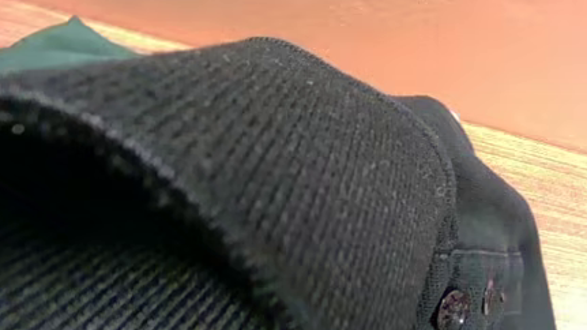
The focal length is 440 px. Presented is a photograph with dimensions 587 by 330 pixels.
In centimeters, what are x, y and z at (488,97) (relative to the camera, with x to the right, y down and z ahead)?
(16.7, -5.8, 36.4)

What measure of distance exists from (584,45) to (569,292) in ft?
0.60

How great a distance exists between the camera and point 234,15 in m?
0.34

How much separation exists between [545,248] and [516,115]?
0.12 m

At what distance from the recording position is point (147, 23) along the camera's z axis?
360 mm

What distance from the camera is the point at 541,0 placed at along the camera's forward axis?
286 mm

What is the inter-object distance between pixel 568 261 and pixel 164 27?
0.37 meters

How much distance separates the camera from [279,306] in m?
0.06

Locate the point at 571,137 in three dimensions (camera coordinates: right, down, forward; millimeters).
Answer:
(257, -25, 386)

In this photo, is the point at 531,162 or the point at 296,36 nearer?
the point at 296,36

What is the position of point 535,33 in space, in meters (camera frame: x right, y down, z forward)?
(0.179, -0.097, 0.307)

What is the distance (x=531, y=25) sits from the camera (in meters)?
0.30

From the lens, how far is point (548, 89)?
34.6 cm

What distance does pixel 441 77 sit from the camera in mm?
354

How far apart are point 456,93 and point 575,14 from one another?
10.6 cm

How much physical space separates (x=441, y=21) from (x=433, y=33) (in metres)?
0.01

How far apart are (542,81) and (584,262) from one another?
0.15 meters

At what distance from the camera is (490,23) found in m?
0.31

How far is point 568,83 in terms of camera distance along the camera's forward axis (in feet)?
1.11
